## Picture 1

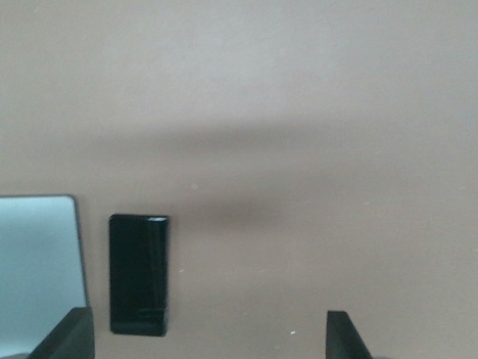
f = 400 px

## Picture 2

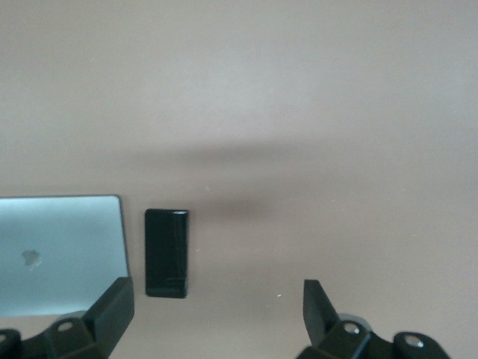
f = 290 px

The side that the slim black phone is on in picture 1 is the left.
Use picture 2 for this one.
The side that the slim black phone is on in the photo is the left.
